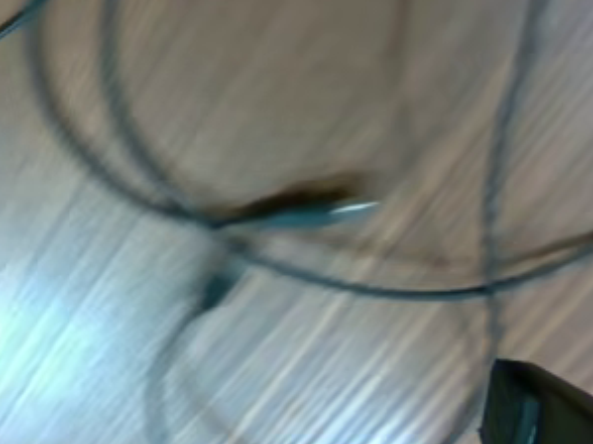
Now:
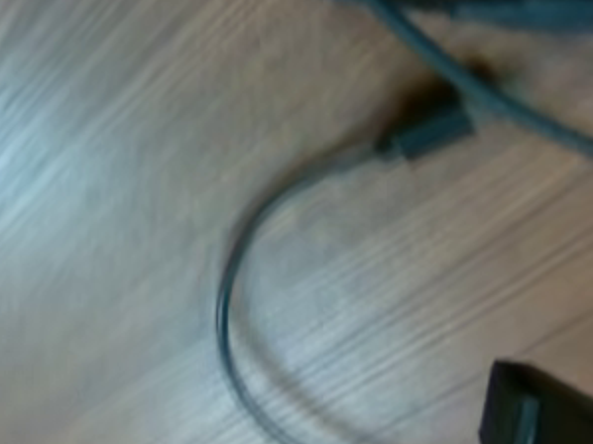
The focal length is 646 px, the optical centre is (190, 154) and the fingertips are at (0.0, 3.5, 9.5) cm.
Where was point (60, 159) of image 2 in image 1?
[66, 332]
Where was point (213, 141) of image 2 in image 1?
[149, 309]
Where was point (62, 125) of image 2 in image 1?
[65, 311]
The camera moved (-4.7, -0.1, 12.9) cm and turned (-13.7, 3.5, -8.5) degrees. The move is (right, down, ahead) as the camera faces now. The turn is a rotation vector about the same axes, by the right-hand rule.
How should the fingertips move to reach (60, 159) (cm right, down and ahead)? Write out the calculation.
Same point in image 1: (66, 332)
Lens distortion: small
Corrected for the turn = (66, 332) rotated by (13.7, -3.5, 8.5) degrees = (16, 153)
Disparity in x = 16 - 60 = -44 px
Pixels from centre = 16 - 190 = -174 px
Depth = (focal length · move right - pixels from centre · move ahead) / disparity = (646 · (-4.7) - (-174) · 12.9) / (-44) = (-3036.2 - (-2244.6)) / (-44) = -791.6 / (-44) = 18.0 cm
Right of the camera = (x - centre x) · depth / focal length = (60 - 190) · 18.0 / 646 = -3.6 cm
Down from the camera = (y - centre y) · depth / focal length = (159 - 154) · 18.0 / 646 = 0.1 cm
From the fingertips = (right, down, depth) - fingertips = (-3.6, 0.1, 18.0) - (0.0, 3.5, 9.5) = (-3.6, -3.4, 8.5) cm
Is that point where the fingertips would close? no
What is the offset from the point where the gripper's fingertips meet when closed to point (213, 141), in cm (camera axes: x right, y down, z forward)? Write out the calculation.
Same point in image 1: (149, 309)
Lens distortion: small
Corrected for the turn = (149, 309) rotated by (13.7, -3.5, 8.5) degrees = (100, 142)
Disparity in x = 100 - 213 = -113 px
Pixels from centre = 100 - 190 = -90 px
Depth = (focal length · move right - pixels from centre · move ahead) / disparity = (646 · (-4.7) - (-90) · 12.9) / (-113) = (-3036.2 - (-1161)) / (-113) = -1875.2 / (-113) = 16.6 cm
Right of the camera = (x - centre x) · depth / focal length = (213 - 190) · 16.6 / 646 = 0.6 cm
Down from the camera = (y - centre y) · depth / focal length = (141 - 154) · 16.6 / 646 = -0.3 cm
From the fingertips = (right, down, depth) - fingertips = (0.6, -0.3, 16.6) - (0.0, 3.5, 9.5) = (0.6, -3.8, 7.1) cm
Is that point where the fingertips would close? no
